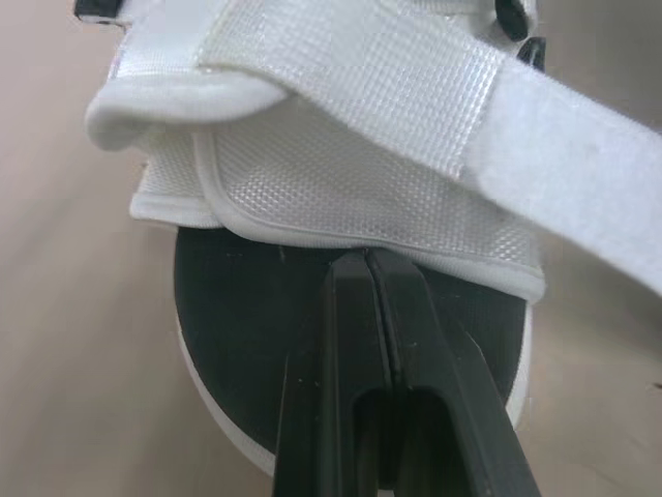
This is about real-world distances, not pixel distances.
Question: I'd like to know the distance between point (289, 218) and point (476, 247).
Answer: ~44 mm

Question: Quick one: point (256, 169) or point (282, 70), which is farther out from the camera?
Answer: point (256, 169)

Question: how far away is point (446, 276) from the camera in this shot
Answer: About 96 mm from the camera.

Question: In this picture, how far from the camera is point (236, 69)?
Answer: Its depth is about 76 mm.

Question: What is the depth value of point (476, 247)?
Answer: I'd estimate 92 mm.

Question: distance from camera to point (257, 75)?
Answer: 76 mm from the camera.

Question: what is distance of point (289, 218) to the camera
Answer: Point (289, 218) sits about 98 mm away.

